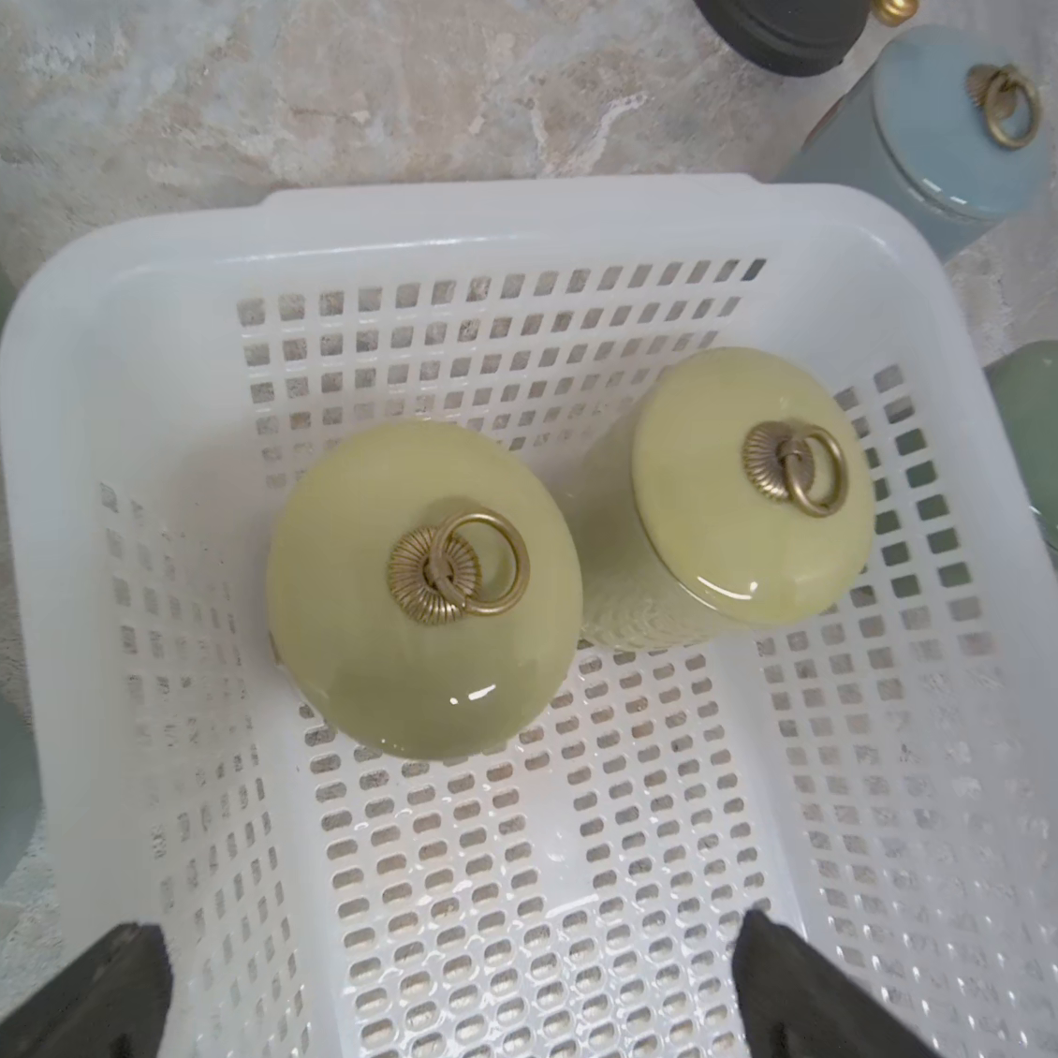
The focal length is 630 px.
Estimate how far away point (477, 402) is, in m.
0.217
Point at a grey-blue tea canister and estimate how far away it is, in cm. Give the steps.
Location: (933, 134)
Opposite edges: (856, 85), (1006, 216)
Span in the image = √((1006 − 856)² + (216 − 85)²) = 199 px
Physical span ≈ 7.4 cm
Distance from the camera = focal length × physical span / span in the image = 630 × 7.4 / 199 = 23.4 cm
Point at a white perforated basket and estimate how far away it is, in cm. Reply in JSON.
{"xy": [452, 938], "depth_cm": 22.8}
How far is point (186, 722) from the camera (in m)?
0.160
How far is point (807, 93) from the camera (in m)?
0.337
